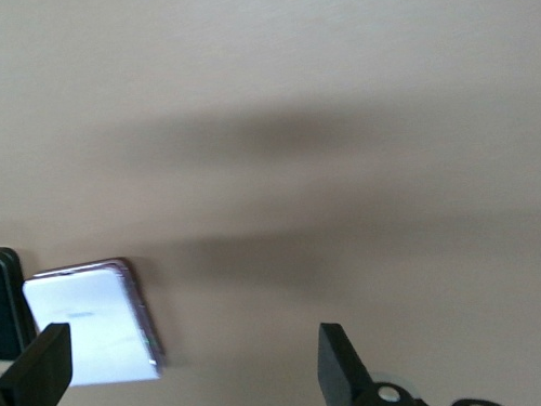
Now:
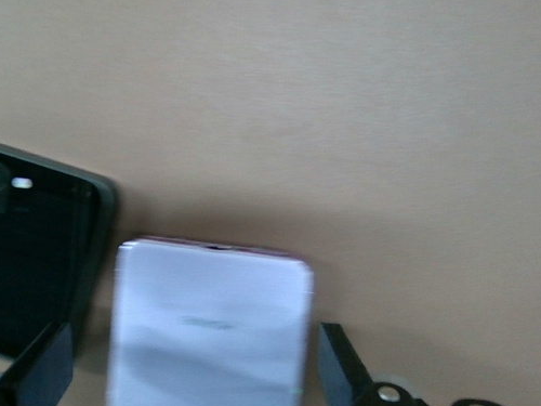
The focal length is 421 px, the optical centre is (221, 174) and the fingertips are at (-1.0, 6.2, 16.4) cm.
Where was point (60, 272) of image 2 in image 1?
[0, 309]
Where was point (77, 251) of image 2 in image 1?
[2, 296]
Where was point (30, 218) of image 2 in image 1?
out of view
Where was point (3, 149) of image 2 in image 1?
out of view
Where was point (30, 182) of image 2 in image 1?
out of view
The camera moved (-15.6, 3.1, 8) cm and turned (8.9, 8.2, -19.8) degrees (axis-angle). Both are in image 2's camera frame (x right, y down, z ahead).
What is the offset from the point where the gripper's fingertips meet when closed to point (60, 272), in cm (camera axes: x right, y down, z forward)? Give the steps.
Same point in image 1: (0, 309)
Lens distortion: small
With the camera's turn undone = (0, 309) rotated by (-8.9, -8.2, 19.8) degrees = (-149, 292)
Parallax in x = -149 − 60 = -209 px
Pixels from centre = -149 − 221 = -370 px
Depth = (focal length × move right − pixels from centre × move ahead) / parallax = (421 × (-15.6) − (-370) × 8) / (-209) = (-6567.6 − (-2960)) / (-209) = -3607.6 / (-209) = 17.3 cm
Right of the camera = (x − centre x) × depth / focal length = (60 − 221) × 17.3 / 421 = -6.6 cm
Down from the camera = (y − centre y) × depth / focal length = (272 − 174) × 17.3 / 421 = 4.0 cm
From the fingertips = (right, down, depth) − fingertips = (-6.6, 4.0, 17.3) − (-1.0, 6.2, 16.4) = (-5.6, -2.2, 0.9) cm
Between the fingers? no
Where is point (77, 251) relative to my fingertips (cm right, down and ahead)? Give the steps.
Same point in image 1: (2, 296)
Lens distortion: small
With the camera's turn undone = (2, 296) rotated by (-8.9, -8.2, 19.8) degrees = (-140, 278)
Parallax in x = -140 − 77 = -217 px
Pixels from centre = -140 − 221 = -361 px
Depth = (focal length × move right − pixels from centre × move ahead) / parallax = (421 × (-15.6) − (-361) × 8) / (-217) = (-6567.6 − (-2888)) / (-217) = -3679.6 / (-217) = 17.0 cm
Right of the camera = (x − centre x) × depth / focal length = (77 − 221) × 17.0 / 421 = -5.8 cm
Down from the camera = (y − centre y) × depth / focal length = (251 − 174) × 17.0 / 421 = 3.1 cm
From the fingertips = (right, down, depth) − fingertips = (-5.8, 3.1, 17.0) − (-1.0, 6.2, 16.4) = (-4.8, -3.1, 0.6) cm
Between the fingers? no
